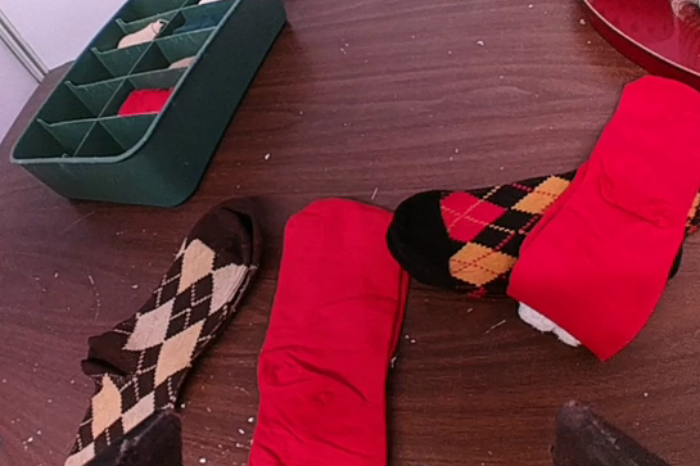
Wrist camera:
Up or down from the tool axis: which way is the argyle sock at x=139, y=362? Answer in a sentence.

The gripper should go down.

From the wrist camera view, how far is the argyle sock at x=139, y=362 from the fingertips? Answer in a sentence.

That's about 25.1 cm.

